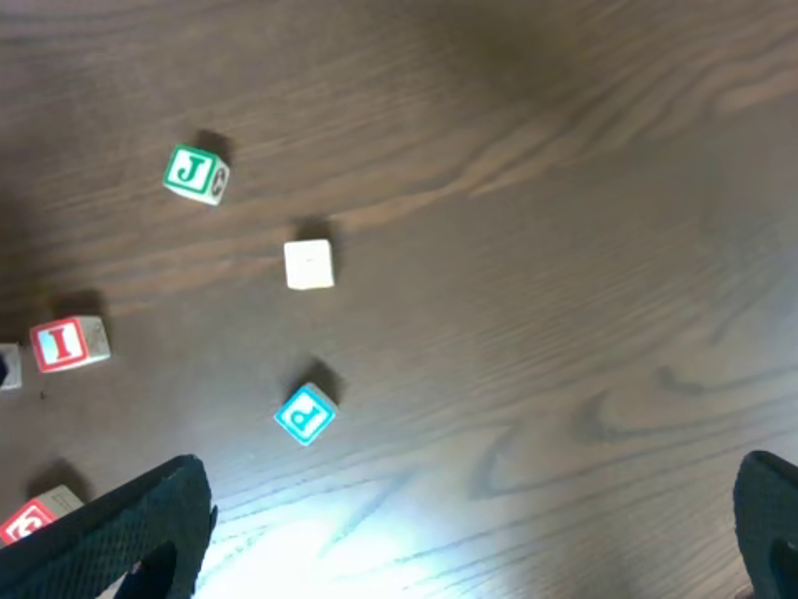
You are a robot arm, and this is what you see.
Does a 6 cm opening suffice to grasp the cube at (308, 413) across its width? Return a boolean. true
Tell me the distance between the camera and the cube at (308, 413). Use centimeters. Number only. 36.8
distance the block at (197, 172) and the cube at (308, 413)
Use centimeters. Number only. 18.1
